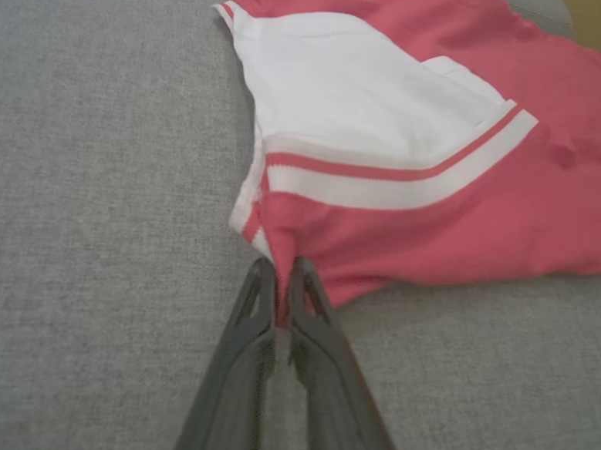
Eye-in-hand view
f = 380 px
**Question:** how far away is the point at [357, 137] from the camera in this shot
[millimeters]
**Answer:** 136

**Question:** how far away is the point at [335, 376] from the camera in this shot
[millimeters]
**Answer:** 68

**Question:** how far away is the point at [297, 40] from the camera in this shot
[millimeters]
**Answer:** 177

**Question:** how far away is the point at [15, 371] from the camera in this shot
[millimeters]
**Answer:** 88

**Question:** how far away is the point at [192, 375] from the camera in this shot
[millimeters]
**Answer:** 100

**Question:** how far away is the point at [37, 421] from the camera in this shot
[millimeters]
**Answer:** 84

